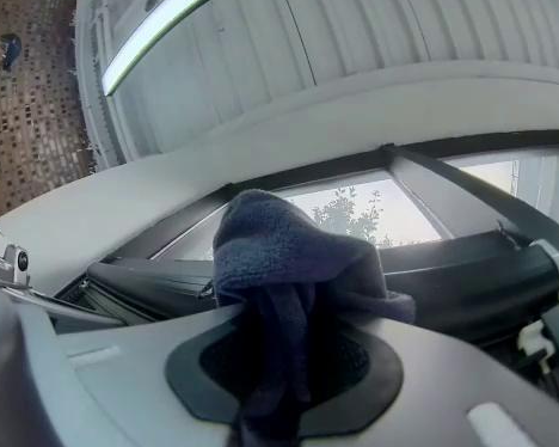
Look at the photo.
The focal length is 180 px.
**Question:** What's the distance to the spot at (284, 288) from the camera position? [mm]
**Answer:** approx. 84 millimeters

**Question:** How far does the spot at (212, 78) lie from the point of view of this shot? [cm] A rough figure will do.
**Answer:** approx. 101 centimeters

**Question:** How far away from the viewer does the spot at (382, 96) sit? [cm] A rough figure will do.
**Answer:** approx. 67 centimeters

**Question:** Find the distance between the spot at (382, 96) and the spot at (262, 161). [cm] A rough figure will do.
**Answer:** approx. 74 centimeters

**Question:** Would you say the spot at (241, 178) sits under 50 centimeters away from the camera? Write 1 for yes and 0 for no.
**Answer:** 0

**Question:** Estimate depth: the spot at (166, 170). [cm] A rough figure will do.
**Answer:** approx. 81 centimeters

